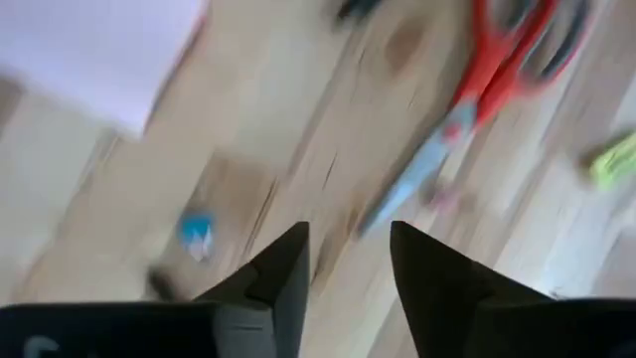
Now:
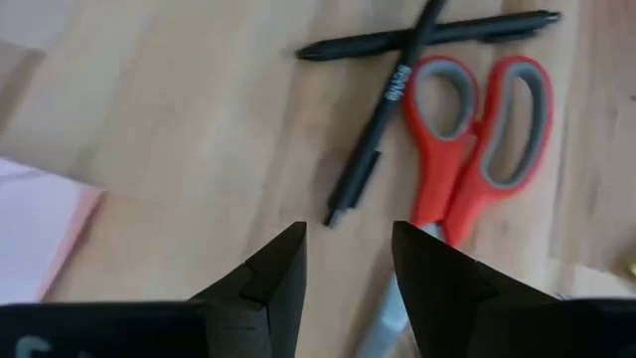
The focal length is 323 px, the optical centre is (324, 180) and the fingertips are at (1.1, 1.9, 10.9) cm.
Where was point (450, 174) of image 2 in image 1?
[494, 65]
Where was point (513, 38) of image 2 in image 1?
out of view
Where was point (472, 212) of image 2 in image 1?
[499, 101]
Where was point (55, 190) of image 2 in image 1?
out of view
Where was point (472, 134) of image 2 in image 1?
[519, 36]
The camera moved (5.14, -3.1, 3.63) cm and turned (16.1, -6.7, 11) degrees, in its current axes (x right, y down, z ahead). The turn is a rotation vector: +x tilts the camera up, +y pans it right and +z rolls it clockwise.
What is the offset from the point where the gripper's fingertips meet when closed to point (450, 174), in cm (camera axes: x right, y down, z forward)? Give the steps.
Match in image 1: (494, 65)
Lens distortion: small
Without the rotation = (494, 65) rotated by (-16.1, 6.7, -11) degrees = (514, 123)
Disparity in x = 514 − 450 = 64 px
Pixels from centre = 514 − 324 = 190 px
Depth = (focal length × move right − pixels from centre × move ahead) / disparity = (323 × 5.14 − 190 × 3.63) / 64 = (1660.22 − 689.7) / 64 = 970.52 / 64 = 15.2 cm
Right of the camera = (x − centre x) × depth / focal length = (450 − 324) × 15.2 / 323 = 5.9 cm
Down from the camera = (y − centre y) × depth / focal length = (174 − 180) × 15.2 / 323 = -0.3 cm
From the fingertips = (right, down, depth) − fingertips = (5.9, -0.3, 15.2) − (1.1, 1.9, 10.9) = (4.8, -2.2, 4.3) cm
Is that point where the fingertips would close? no
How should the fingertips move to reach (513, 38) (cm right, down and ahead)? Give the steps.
Match in image 1: out of view, so can't triangulate
Estimated depth ≈ 17.3 cm
Right of the camera ≈ 10.3 cm
Down from the camera ≈ -7.7 cm
From the fingertips = (right, down, depth) − fingertips = (10.3, -7.7, 17.3) − (1.1, 1.9, 10.9) = (9.2, -9.6, 6.4) cm
Is that point where the fingertips would close? no
